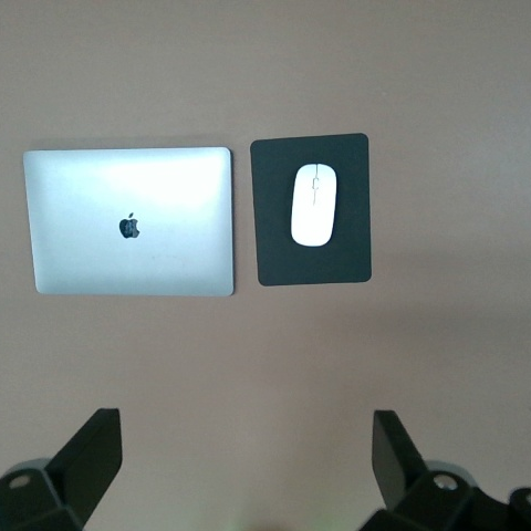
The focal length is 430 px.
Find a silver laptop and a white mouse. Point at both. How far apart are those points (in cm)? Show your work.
Silver laptop: pixel (128, 221), depth ≈ 62.3 cm
White mouse: pixel (315, 181), depth ≈ 58.7 cm
Gap in the image plane ≈ 27.3 cm
Depth gap = 62.3 − 58.7 = 3.6 cm
Total distance = √(gap in the image plane² + depth gap²) = √(27.3² + 3.6²) = 27.5 cm
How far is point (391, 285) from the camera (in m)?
0.621
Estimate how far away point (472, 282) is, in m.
0.613
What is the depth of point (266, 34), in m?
0.576
